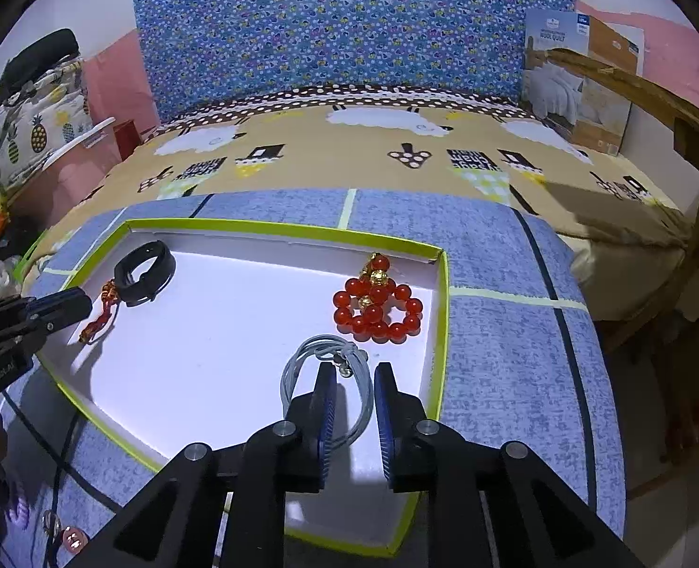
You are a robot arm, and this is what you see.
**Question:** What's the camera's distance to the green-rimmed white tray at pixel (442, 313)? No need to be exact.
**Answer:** approx. 5 inches

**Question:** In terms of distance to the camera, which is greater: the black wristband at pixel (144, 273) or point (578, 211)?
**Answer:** point (578, 211)

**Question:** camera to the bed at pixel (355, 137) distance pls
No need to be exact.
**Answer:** approx. 23 inches

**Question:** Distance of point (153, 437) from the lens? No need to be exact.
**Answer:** approx. 5 inches

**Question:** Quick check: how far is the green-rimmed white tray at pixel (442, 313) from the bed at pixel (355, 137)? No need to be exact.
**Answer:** approx. 22 inches

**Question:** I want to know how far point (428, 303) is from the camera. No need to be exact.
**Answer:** approx. 7 inches

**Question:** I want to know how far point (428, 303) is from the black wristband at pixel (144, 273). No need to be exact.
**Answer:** approx. 8 inches

